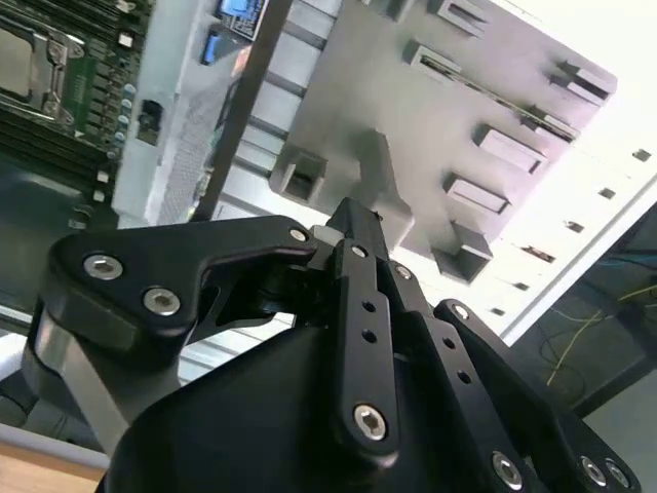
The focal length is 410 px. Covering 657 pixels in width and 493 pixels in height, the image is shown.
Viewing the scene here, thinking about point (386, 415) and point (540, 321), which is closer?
point (386, 415)

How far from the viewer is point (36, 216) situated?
12.80 inches

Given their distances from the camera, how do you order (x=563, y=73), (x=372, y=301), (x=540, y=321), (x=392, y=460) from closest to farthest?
1. (x=392, y=460)
2. (x=372, y=301)
3. (x=563, y=73)
4. (x=540, y=321)

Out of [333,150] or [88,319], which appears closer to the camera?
[88,319]

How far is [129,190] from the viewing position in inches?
7.64

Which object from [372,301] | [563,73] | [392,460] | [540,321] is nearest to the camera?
[392,460]

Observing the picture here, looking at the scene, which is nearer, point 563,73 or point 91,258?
point 91,258

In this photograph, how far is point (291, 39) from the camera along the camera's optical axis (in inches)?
12.11

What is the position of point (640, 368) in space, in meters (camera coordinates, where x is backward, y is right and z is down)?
(-1.536, 1.196, 0.477)

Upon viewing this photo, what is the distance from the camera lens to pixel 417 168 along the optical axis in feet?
1.151

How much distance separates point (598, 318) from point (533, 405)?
1.653 m

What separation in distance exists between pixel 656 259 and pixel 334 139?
1.349 metres

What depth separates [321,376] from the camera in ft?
0.259

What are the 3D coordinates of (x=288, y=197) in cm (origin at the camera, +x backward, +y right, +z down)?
(-33.0, -3.1, -3.7)

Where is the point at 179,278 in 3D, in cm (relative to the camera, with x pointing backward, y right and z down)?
(-8.2, -3.0, 0.7)

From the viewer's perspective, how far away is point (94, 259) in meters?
0.076

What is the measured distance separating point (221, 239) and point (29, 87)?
1.040 feet

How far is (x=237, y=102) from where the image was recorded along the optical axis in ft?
1.045

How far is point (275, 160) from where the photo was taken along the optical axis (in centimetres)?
36.0

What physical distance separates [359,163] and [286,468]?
30.0 centimetres

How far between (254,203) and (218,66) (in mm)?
172

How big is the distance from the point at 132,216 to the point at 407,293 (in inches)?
5.92

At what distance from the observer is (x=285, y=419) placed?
0.223 feet
